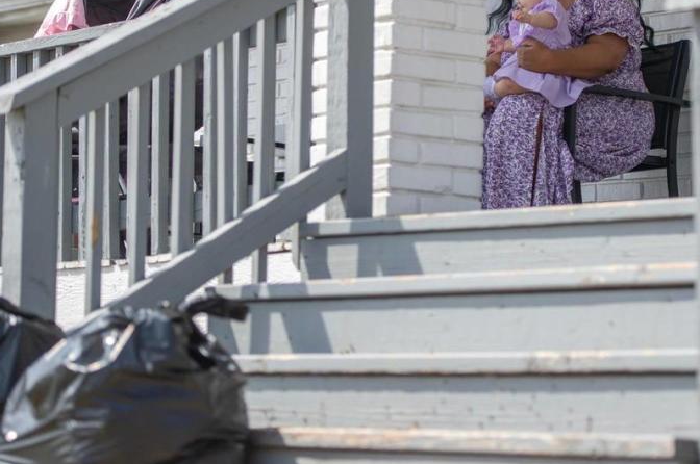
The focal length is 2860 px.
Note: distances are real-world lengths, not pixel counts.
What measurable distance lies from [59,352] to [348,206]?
2.55m

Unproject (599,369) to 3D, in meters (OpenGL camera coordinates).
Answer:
(0.52, -0.29, -5.92)

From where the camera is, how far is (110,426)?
224 inches

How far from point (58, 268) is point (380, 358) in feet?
10.6

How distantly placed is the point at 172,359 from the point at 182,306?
796 millimetres

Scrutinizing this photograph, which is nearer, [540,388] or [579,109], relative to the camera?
[540,388]

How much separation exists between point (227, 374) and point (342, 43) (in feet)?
8.59

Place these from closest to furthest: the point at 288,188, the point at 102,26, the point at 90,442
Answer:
the point at 90,442 → the point at 288,188 → the point at 102,26

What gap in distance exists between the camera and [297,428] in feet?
21.3

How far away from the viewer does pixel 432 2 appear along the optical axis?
9.06 m

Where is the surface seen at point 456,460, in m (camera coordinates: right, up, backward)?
(0.21, -0.46, -5.71)

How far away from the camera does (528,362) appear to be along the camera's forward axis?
20.1 feet

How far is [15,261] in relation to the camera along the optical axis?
23.2 ft

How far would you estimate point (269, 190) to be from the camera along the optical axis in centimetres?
816

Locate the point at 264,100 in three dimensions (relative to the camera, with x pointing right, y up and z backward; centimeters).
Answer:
(-25, 38, -820)

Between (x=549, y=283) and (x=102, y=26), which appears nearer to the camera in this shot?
(x=549, y=283)

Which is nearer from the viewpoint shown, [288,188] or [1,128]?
[288,188]

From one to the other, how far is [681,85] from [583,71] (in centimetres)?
103

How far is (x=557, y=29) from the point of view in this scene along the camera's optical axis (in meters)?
10.1

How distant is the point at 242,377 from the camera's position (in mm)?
6087

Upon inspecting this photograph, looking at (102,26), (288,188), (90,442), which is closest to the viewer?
(90,442)

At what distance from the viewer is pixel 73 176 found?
447 inches

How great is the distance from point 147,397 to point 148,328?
0.19m
